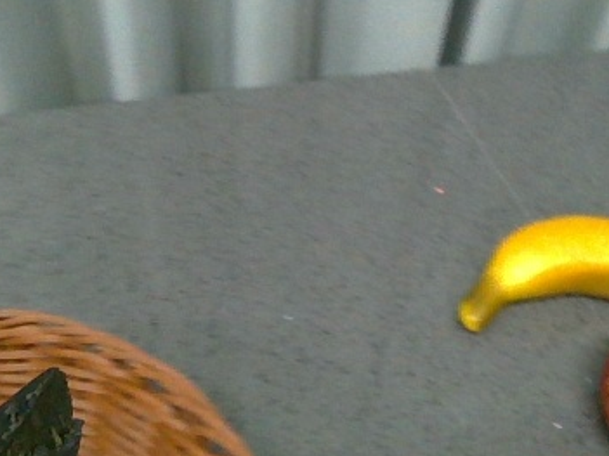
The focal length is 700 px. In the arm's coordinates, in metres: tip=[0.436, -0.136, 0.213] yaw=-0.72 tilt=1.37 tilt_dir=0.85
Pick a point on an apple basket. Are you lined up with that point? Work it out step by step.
Apple basket: at (157, 437)
Going straight down, the gripper lands: below the image
Error right in the image ~ -0.045 m
Error up in the image ~ 0.066 m
Image right, in the arm's axes = (cos(yaw), sin(yaw)) = (cos(-0.72), sin(-0.72)) = (0.752, -0.659)
Image up, in the arm's axes = (-sin(yaw), cos(yaw)) = (0.659, 0.752)
Move = error right * image right + error up * image up = -0.045 * (0.752, -0.659) + 0.066 * (0.659, 0.752) = (0.010, 0.079) m
New position = tip + move = (0.436, -0.136) + (0.010, 0.079) = (0.446, -0.057) m
Distance to move = sqrt(0.010**2 + 0.079**2) = 0.080 m
Lined up (within 0.02 m)? 0.080 >= 0.02, so no
